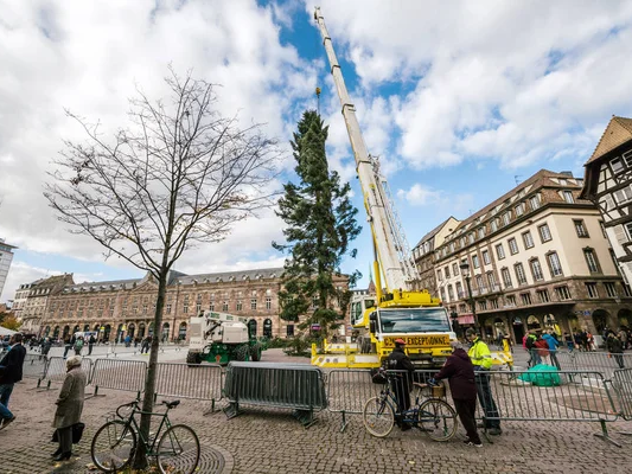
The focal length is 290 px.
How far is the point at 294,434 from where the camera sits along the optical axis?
552cm

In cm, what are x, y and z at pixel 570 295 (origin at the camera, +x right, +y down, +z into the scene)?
(2103, 486, 2418)

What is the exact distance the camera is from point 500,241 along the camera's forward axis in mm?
31780

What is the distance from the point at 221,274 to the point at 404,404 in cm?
6151

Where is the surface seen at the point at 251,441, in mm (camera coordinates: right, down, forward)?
(-1163, 3688, 5180)

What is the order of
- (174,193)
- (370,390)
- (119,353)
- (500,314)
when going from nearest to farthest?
(174,193) < (370,390) < (119,353) < (500,314)

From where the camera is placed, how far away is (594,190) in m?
23.4

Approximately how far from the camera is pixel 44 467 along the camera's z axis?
4158mm

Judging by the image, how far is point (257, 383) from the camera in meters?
6.58

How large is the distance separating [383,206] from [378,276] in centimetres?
304

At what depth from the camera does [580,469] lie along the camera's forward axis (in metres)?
4.07

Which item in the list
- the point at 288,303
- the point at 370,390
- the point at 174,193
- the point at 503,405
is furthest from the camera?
the point at 288,303

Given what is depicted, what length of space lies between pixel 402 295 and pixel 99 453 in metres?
8.90

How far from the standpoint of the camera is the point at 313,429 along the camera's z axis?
5752mm

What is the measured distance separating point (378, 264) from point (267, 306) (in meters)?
43.1

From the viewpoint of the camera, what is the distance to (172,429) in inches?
160

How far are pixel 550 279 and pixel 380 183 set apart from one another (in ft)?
74.1

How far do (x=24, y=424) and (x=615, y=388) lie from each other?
12147mm

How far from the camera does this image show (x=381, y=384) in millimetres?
9808

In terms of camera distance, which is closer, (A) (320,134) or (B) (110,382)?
(B) (110,382)

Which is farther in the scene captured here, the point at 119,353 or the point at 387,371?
the point at 119,353

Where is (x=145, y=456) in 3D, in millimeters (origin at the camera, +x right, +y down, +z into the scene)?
(-2436, 3131, 4066)
